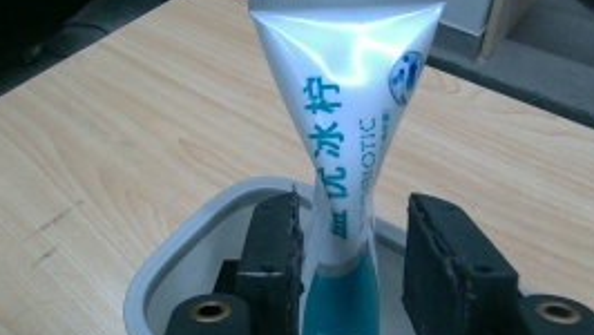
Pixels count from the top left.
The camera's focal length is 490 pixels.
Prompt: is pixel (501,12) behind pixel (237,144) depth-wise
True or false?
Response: true

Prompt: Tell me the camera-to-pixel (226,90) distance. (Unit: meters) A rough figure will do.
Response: 0.40 m

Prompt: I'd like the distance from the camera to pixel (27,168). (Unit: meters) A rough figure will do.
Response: 0.35 m

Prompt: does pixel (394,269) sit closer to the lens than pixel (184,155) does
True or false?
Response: true

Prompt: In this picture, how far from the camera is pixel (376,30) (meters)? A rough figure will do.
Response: 0.08 m

